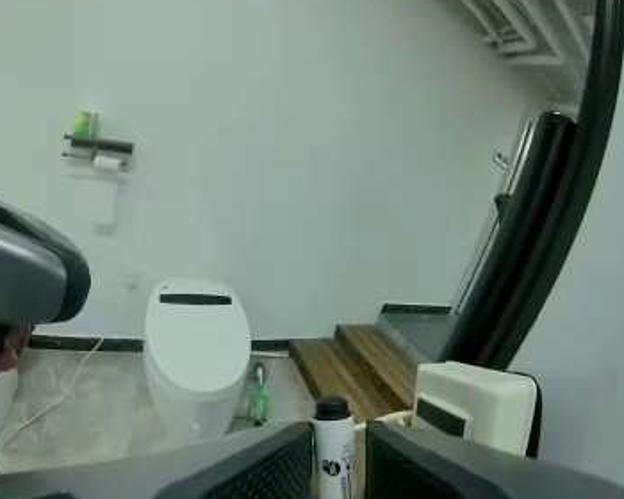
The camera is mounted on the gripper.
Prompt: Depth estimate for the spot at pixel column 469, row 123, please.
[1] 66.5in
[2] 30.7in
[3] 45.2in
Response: 1

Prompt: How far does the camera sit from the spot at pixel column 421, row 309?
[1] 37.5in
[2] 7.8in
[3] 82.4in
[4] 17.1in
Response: 3

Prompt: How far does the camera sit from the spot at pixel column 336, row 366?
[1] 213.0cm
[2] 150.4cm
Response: 2

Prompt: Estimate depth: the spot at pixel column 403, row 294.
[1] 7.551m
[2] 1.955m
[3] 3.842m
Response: 2

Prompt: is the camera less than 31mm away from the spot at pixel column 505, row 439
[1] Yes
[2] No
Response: 2

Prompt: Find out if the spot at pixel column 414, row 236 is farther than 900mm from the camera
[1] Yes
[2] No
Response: 1

